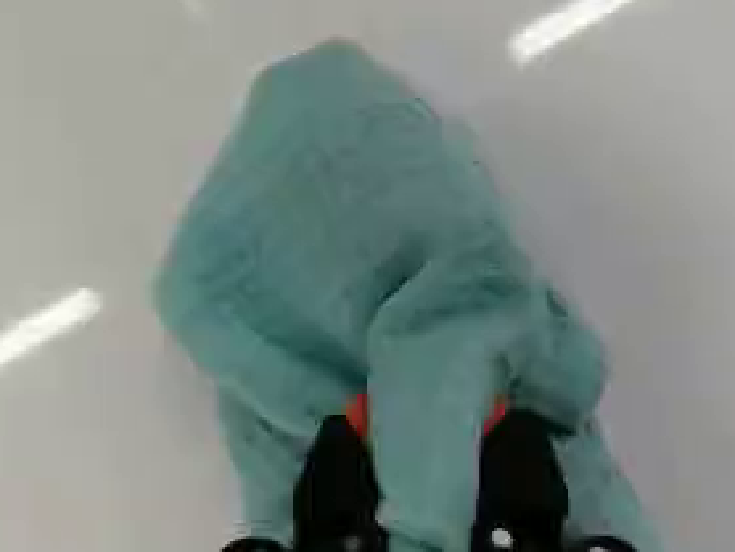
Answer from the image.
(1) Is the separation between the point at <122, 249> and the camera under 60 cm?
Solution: Yes
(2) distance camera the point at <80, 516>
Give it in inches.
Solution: 9
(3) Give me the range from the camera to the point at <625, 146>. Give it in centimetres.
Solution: 21
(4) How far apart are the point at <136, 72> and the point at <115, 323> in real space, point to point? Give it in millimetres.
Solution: 97
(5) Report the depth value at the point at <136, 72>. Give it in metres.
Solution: 0.25
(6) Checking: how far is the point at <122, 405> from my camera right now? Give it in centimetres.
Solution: 24
